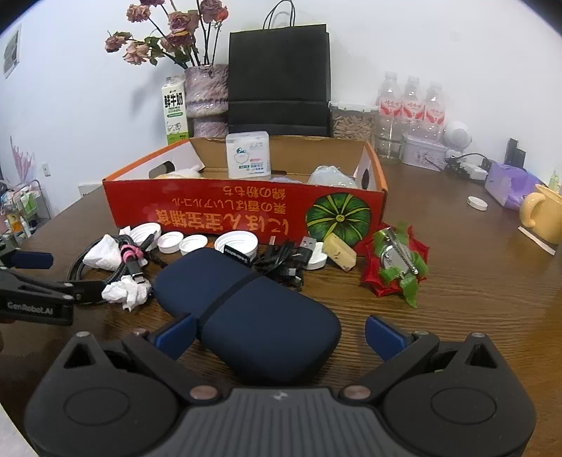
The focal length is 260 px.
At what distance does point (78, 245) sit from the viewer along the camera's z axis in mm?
286

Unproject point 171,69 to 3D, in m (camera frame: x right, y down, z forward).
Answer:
(-0.369, -0.615, 0.655)

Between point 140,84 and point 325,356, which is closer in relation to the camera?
point 325,356

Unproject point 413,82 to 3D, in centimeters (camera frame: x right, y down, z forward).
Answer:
(34.6, -45.0, 51.4)

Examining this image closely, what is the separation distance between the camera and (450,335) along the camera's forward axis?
0.559ft

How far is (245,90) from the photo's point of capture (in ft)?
1.862

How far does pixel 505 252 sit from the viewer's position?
0.258m

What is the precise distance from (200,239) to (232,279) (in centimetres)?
10.6

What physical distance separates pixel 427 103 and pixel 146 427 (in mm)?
766

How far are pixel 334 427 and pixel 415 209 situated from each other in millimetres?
371

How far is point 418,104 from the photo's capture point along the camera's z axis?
530 millimetres

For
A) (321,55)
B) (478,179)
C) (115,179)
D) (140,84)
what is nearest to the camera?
(115,179)

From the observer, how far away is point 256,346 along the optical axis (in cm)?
14.6

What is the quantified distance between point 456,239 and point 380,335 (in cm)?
25.3

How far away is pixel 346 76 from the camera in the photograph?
0.574 meters

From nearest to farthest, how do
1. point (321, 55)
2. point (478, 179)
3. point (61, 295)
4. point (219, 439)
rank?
point (219, 439)
point (61, 295)
point (321, 55)
point (478, 179)

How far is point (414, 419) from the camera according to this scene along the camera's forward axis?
0.043 meters

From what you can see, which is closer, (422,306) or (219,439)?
(219,439)

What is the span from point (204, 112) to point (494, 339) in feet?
2.454

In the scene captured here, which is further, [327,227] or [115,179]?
[115,179]

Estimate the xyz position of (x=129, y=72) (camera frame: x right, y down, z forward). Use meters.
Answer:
(-0.572, -0.679, 0.675)

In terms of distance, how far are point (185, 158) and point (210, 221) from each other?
24.1cm

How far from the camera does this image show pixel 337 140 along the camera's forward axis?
398mm
